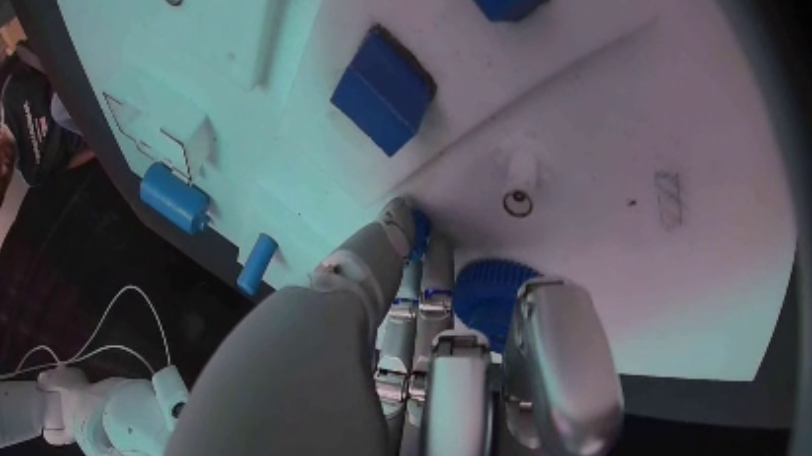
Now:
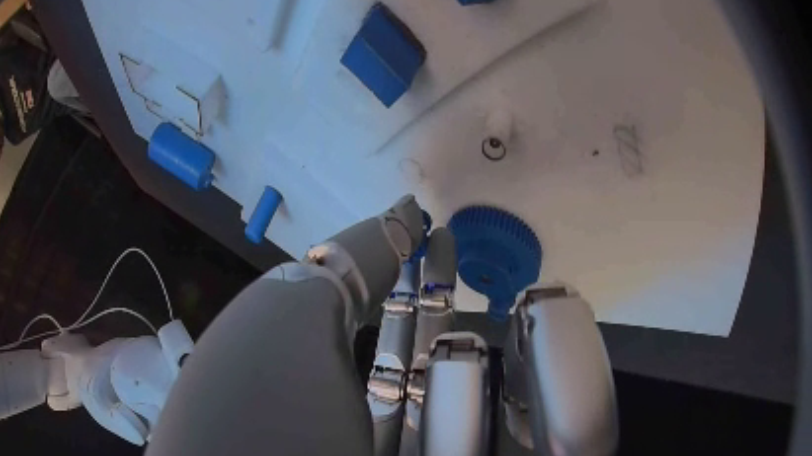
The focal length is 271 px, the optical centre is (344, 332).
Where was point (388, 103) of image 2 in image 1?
[390, 151]
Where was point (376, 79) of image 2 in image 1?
[375, 122]
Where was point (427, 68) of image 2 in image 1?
[438, 105]
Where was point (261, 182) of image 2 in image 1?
[255, 229]
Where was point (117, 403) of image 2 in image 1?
[110, 448]
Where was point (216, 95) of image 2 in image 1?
[204, 137]
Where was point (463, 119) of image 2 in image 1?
[478, 165]
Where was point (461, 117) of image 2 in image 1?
[476, 163]
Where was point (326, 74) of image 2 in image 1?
[317, 115]
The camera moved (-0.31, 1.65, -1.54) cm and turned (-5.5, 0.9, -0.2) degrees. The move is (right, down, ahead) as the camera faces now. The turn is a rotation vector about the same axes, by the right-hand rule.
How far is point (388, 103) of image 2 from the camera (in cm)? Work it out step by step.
In image 1: (390, 151)
Lens distortion: too large to triangulate
Estimated depth ≈ 7.7 cm
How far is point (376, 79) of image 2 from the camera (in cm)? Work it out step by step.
In image 1: (375, 122)
Lens distortion: too large to triangulate
Estimated depth ≈ 7.1 cm
